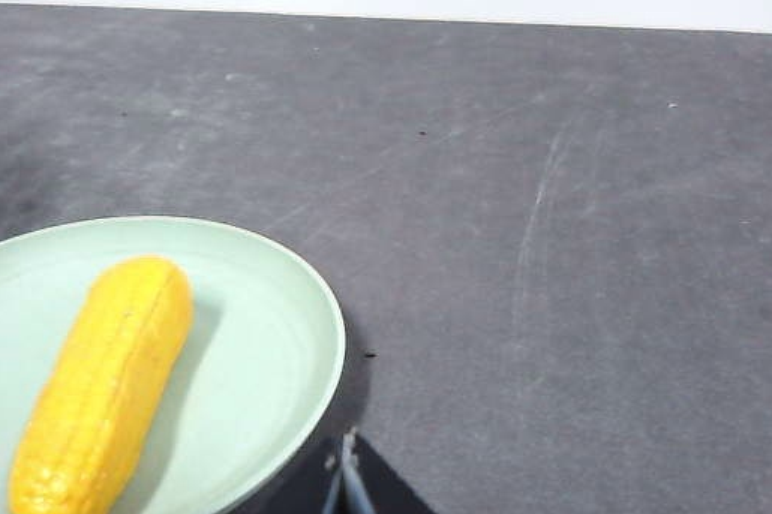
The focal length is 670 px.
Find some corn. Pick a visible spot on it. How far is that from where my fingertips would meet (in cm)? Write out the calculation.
Where the fingertips would meet: pixel (342, 452), depth ≈ 13.4 cm
Corn: pixel (80, 447), depth ≈ 21.5 cm
Ahead = object depth - fingertip depth = 21.5 - 13.4 = 8.1 cm
Right of the fingertips ≈ -8.3 cm
Down from the fingertips ≈ 1.4 cm
Distance = √(ahead² + right² + down²) = √(8.1² + (-8.3)² + 1.4²) = 11.7 cm
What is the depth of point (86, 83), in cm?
56.7
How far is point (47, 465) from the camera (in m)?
0.210
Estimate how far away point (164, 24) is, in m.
0.700
